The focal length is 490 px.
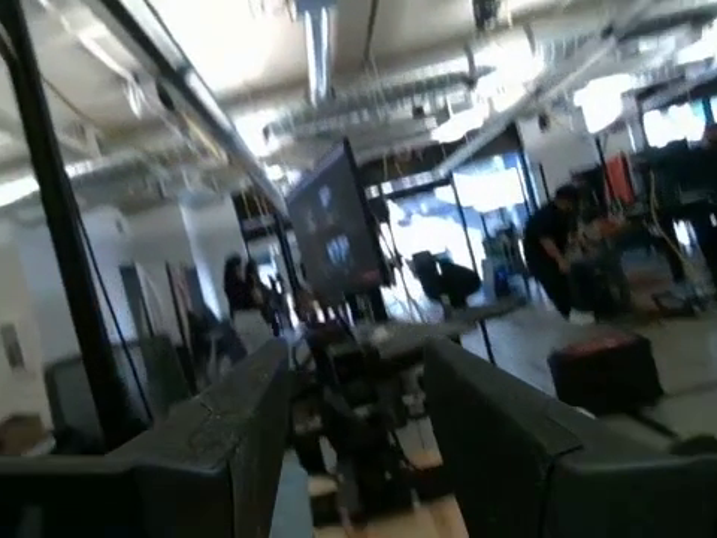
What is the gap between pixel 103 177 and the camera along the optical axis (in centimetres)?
439.3

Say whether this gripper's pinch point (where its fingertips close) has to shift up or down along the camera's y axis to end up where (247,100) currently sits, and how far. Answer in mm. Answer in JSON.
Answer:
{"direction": "up", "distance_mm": 1402}

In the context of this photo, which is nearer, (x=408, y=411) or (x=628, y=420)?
(x=408, y=411)

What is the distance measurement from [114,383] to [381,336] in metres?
0.757

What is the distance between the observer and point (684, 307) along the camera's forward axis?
15.088 feet

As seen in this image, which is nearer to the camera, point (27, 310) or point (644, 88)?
point (27, 310)

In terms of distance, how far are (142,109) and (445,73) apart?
2795mm

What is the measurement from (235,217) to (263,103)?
147.8 centimetres

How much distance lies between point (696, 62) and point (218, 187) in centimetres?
478.7

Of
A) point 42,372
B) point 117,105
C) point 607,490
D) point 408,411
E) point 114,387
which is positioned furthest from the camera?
point 117,105

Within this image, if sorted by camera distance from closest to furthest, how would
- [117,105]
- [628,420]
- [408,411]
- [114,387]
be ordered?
[408,411] < [114,387] < [628,420] < [117,105]

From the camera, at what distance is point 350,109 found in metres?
4.624

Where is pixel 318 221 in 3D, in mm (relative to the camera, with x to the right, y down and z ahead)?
(-116, -134, 1375)

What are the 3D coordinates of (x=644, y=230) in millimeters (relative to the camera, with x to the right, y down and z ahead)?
(2665, -358, 4779)

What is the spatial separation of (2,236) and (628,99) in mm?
6328

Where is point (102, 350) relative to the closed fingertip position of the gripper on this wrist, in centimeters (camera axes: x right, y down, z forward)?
(-38.0, 10.1, 57.1)

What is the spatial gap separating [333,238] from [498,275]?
414.6 centimetres

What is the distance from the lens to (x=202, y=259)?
5029 mm

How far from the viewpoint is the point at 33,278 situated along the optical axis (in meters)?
4.308

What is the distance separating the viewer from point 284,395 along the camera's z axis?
0.097 meters

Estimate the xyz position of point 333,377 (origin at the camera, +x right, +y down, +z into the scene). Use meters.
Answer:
(-0.033, 0.140, 0.623)

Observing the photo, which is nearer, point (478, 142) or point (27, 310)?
point (27, 310)

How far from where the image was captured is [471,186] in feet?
17.221

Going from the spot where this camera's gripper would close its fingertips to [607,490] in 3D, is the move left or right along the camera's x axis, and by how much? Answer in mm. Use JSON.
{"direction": "right", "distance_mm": 27}

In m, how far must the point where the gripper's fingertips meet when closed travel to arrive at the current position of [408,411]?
0.545

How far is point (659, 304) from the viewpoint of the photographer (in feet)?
15.495

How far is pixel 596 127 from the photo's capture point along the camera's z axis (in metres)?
5.200
